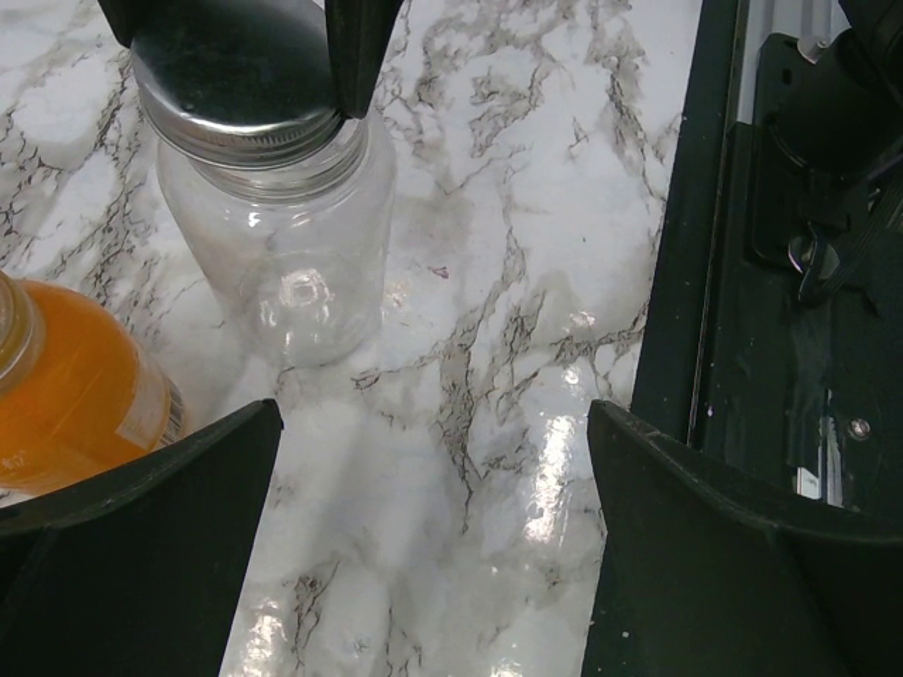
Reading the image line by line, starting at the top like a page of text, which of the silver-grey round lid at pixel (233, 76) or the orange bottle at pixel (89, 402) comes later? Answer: the orange bottle
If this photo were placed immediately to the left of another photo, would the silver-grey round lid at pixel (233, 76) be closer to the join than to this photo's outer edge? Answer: no
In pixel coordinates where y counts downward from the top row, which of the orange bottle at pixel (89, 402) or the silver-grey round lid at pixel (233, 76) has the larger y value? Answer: the orange bottle
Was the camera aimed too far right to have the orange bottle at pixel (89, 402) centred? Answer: yes
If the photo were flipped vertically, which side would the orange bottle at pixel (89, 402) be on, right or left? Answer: left
